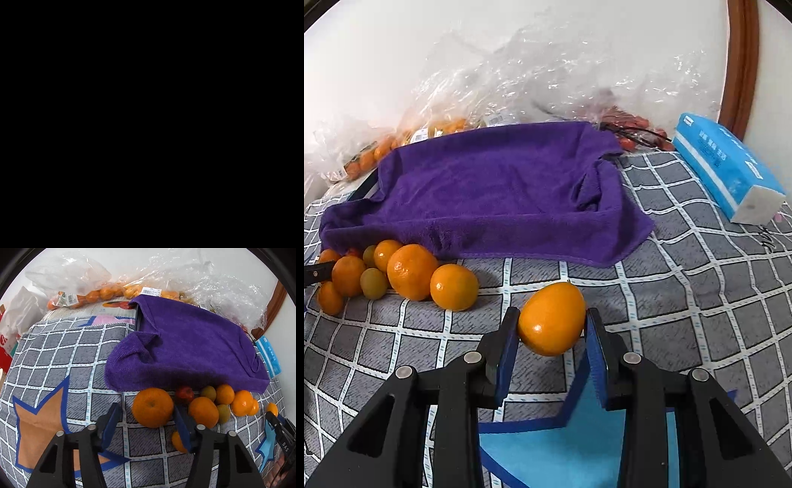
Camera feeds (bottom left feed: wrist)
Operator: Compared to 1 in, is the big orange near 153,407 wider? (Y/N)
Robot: Y
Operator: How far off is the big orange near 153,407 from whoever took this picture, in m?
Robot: 0.099 m
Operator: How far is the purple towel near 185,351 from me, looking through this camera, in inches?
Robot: 6.9 in
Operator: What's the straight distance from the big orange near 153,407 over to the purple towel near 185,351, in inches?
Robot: 4.7 in
